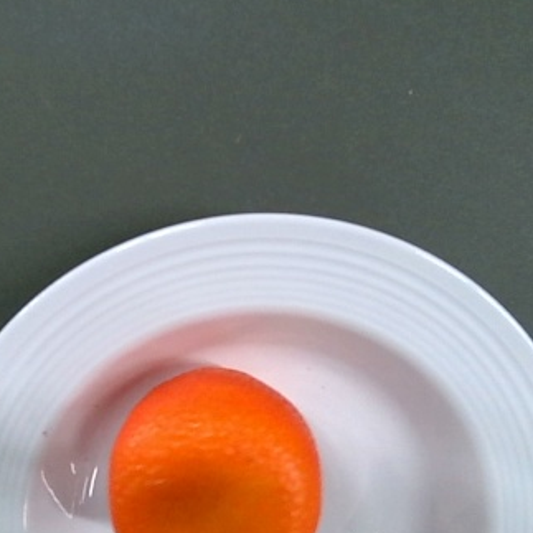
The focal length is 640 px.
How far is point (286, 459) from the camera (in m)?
0.18
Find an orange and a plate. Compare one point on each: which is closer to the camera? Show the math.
Orange: at (216, 464), depth ≈ 17.7 cm
Plate: at (436, 410), depth ≈ 21.6 cm
Depths: 17.7 < 21.6
Closer: orange
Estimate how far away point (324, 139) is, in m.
0.21
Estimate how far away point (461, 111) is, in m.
0.21
